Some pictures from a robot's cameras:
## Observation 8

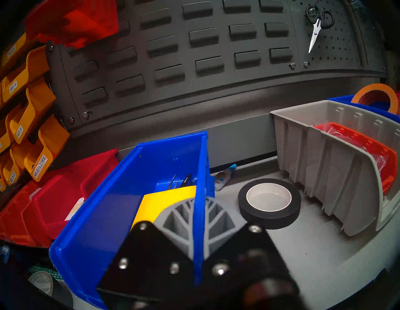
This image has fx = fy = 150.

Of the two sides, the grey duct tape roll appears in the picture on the right.
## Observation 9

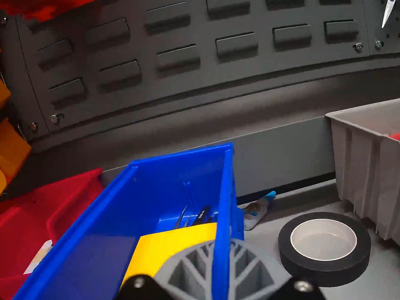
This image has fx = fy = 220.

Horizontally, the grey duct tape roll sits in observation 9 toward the right.
